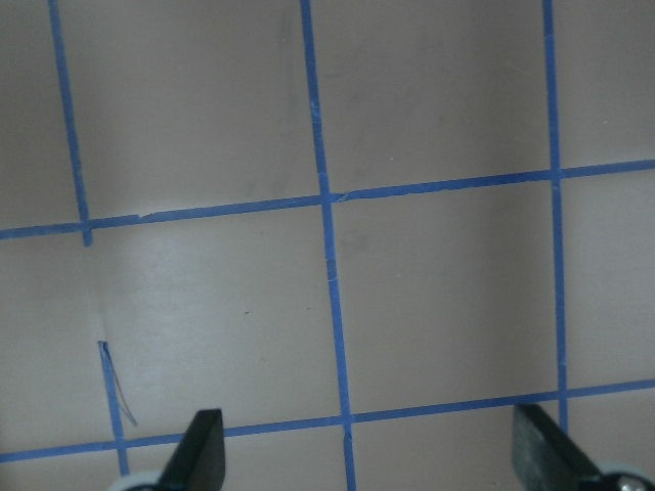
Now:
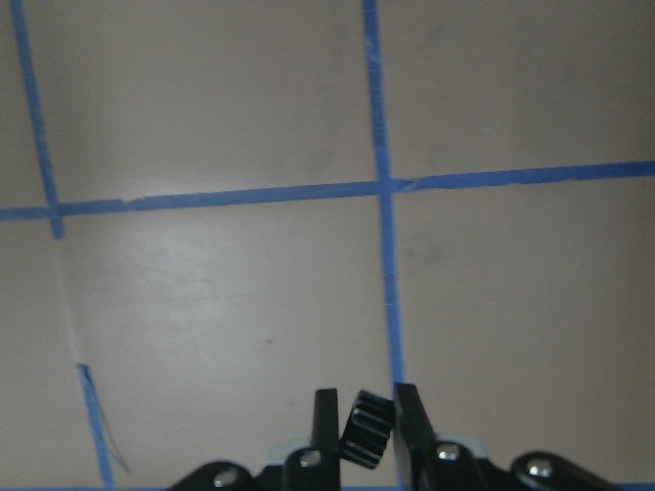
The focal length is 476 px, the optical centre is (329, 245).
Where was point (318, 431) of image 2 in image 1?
on the gripper
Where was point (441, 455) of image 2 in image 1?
on the gripper
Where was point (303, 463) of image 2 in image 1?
on the gripper
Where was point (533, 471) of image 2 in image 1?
on the gripper
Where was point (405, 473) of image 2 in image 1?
on the gripper
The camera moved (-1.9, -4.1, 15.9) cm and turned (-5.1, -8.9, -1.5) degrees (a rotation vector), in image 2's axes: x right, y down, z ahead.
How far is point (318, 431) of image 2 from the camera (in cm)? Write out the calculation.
Same point in image 1: it moves with the camera, so can't triangulate
Depth ≈ 12.9 cm
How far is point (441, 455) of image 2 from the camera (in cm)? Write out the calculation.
Same point in image 1: it moves with the camera, so can't triangulate
Depth ≈ 11.2 cm
